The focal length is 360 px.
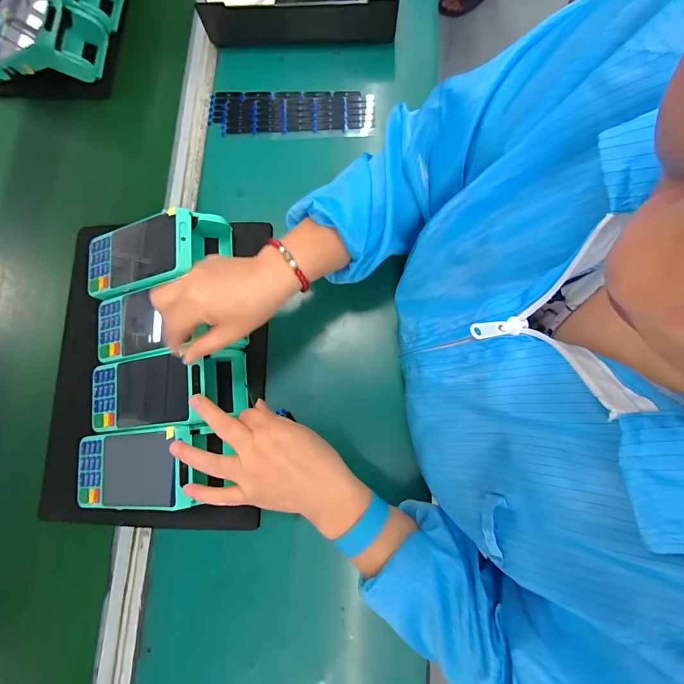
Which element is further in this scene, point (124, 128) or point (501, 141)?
point (124, 128)

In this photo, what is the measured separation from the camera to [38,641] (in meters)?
0.489

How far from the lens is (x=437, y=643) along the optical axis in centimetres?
27.8

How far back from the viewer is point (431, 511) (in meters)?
0.313

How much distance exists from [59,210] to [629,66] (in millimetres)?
614

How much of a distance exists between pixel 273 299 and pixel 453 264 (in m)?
0.153

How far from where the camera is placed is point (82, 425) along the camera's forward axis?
39.6cm

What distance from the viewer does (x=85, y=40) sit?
0.500 m

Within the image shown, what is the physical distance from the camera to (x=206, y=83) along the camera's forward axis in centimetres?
48.6

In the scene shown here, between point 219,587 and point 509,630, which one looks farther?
point 219,587

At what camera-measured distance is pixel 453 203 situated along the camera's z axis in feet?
0.826

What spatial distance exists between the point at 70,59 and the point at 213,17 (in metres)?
0.196

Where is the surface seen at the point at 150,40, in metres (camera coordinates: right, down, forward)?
(-0.292, -0.458, 0.543)

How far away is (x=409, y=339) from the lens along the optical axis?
0.313m

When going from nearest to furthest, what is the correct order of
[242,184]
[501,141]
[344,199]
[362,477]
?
1. [501,141]
2. [344,199]
3. [362,477]
4. [242,184]

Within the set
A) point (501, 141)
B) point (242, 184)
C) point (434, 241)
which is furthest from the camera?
point (242, 184)

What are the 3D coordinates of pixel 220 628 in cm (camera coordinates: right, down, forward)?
(-13.5, 31.8, 39.6)

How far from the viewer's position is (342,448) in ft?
1.316

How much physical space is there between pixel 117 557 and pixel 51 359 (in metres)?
0.284

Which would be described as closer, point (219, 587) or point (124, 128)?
point (219, 587)

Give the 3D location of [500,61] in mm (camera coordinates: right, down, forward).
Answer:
(108, -191, 243)

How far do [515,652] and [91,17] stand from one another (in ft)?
2.666

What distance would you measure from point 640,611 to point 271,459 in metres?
0.245
